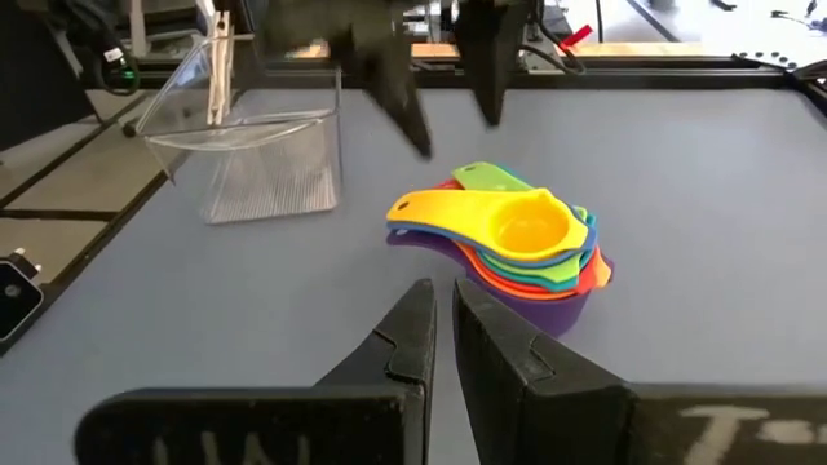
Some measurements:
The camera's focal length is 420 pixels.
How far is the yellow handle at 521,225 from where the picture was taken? Roughly 26.6 cm from the viewpoint.
